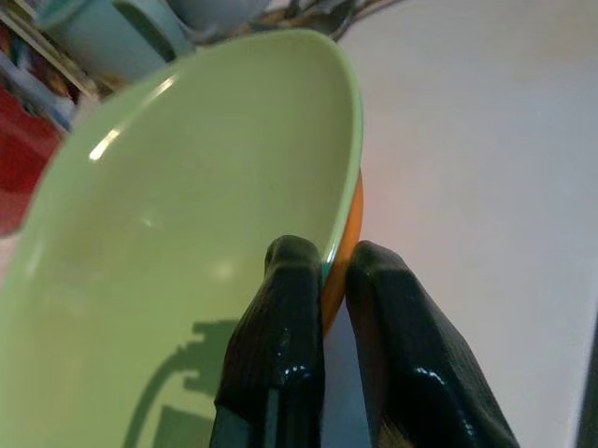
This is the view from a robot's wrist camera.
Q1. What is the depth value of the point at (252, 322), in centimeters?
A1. 6.7

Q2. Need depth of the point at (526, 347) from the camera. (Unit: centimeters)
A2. 11.6

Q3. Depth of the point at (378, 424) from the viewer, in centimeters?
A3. 6.9

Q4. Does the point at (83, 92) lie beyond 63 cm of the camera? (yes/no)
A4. no

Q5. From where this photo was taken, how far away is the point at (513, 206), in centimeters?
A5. 13.7

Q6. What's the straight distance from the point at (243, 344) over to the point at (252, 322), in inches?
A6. 0.2

